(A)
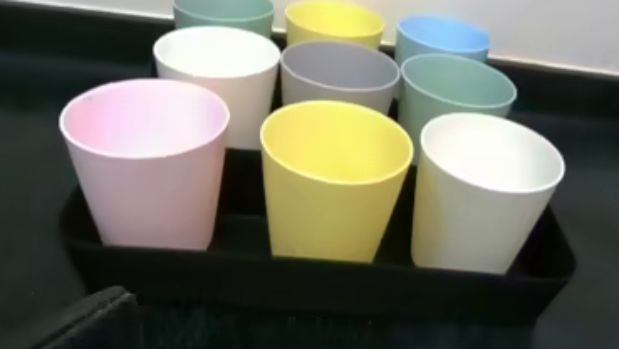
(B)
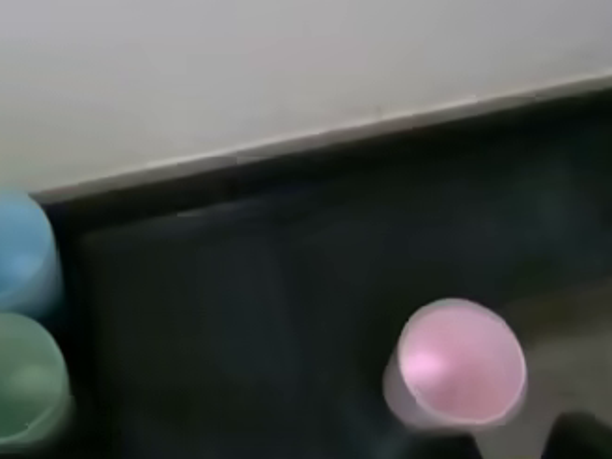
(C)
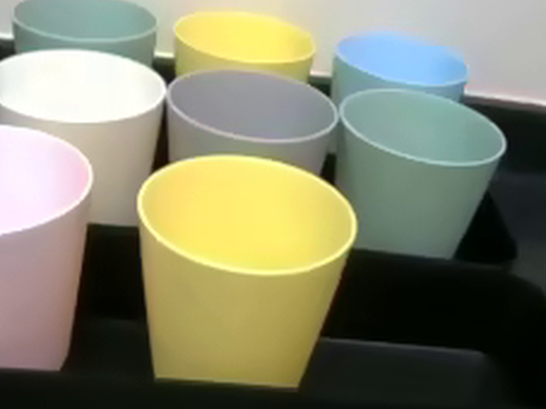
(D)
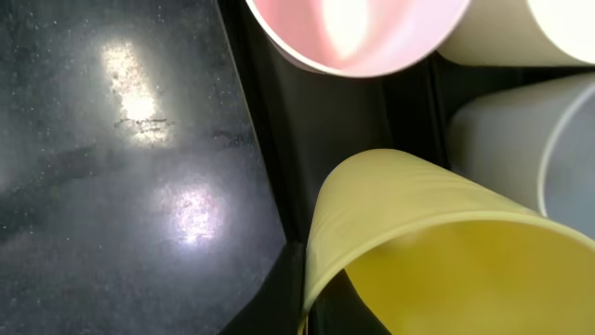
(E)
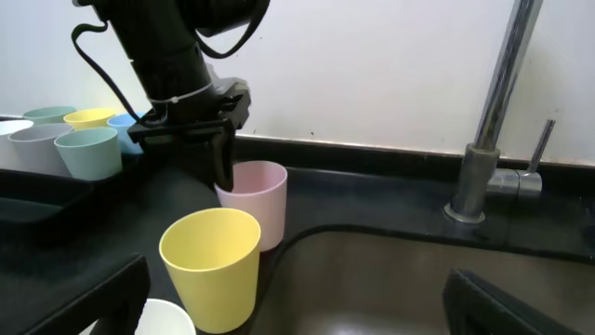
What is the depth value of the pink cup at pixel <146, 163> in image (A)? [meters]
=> 0.245 m
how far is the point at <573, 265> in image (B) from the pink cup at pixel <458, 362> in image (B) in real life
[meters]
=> 0.189 m
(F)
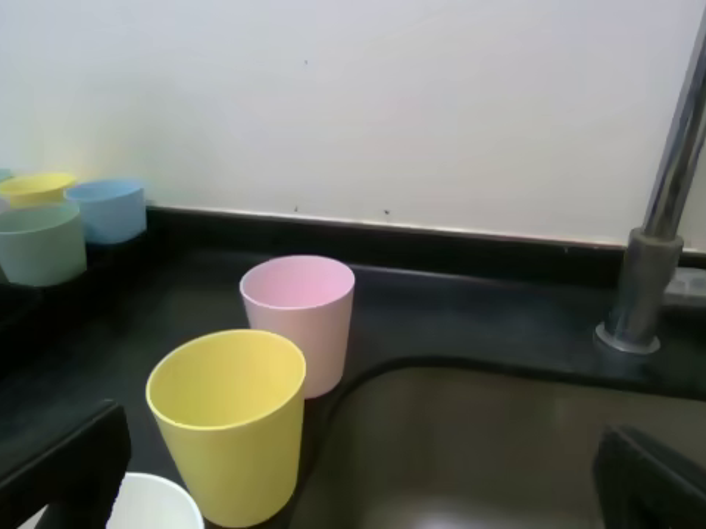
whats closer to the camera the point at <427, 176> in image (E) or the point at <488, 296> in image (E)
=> the point at <488, 296> in image (E)
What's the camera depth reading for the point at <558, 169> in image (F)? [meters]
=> 0.463 m
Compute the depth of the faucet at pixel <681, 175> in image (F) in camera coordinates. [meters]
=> 0.336 m
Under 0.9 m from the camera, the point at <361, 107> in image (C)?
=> yes
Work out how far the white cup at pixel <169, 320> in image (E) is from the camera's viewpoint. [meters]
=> 0.253 m
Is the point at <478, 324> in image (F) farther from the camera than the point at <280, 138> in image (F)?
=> no
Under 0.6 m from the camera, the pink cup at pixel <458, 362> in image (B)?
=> yes
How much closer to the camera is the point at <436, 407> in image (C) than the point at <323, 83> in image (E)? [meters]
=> 0.217 m
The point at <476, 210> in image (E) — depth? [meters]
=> 0.385 m
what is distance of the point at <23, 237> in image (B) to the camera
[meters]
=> 0.374 m
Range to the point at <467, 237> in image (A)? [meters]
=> 0.265 m
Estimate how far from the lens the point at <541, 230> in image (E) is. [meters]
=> 0.375 m
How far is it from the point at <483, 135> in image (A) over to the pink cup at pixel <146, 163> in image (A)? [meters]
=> 0.180 m
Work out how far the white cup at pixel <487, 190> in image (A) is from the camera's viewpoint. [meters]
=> 0.243 m
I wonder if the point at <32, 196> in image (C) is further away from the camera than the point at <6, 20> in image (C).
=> no
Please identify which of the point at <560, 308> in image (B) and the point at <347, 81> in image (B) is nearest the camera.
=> the point at <347, 81> in image (B)
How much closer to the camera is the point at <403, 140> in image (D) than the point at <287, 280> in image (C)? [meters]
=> 0.062 m
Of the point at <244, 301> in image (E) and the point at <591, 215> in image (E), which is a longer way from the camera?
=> the point at <591, 215> in image (E)
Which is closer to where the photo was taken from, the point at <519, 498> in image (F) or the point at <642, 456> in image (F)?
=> the point at <642, 456> in image (F)
